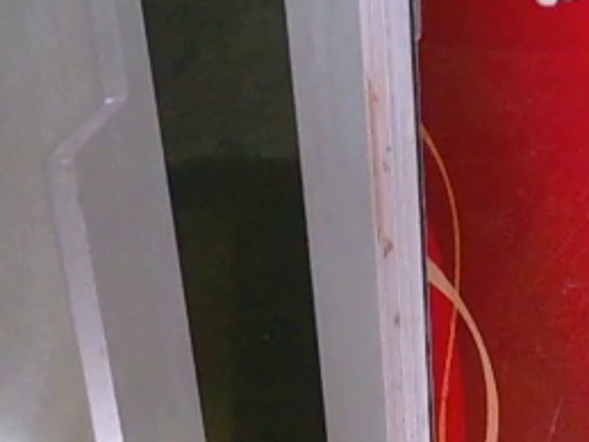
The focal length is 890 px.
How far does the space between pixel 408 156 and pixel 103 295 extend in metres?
0.032

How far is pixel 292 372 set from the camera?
87 mm

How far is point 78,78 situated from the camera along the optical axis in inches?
3.17

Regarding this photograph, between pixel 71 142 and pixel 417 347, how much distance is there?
0.132 feet

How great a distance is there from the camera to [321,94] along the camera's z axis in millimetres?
79

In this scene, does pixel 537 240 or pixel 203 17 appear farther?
pixel 537 240

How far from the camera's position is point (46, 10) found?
0.260 ft

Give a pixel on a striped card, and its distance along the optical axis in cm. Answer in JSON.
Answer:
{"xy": [235, 249], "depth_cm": 8.3}

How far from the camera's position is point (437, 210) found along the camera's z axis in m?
0.099

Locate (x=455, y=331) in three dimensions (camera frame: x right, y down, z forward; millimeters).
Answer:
(18, 13, 102)

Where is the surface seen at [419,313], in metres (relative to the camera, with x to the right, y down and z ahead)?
(0.012, 0.009, 0.091)

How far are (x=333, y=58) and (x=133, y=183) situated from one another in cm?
2.1

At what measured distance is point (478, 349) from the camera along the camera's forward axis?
4.04 inches

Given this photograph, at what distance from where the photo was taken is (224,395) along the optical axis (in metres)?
0.088

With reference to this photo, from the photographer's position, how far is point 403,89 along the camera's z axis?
0.084 meters

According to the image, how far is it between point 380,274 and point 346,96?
0.017m
